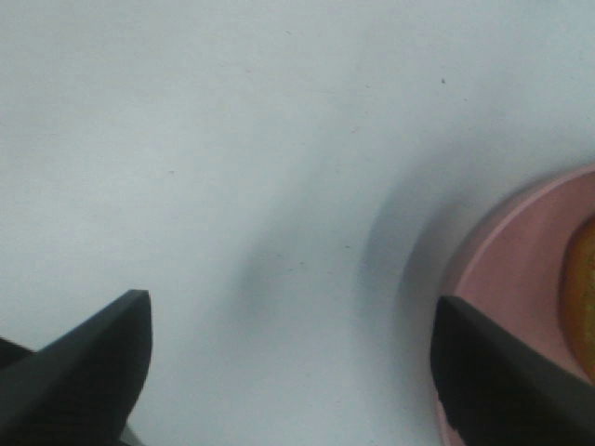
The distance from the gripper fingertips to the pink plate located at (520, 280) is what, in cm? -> It measures 16.2cm.
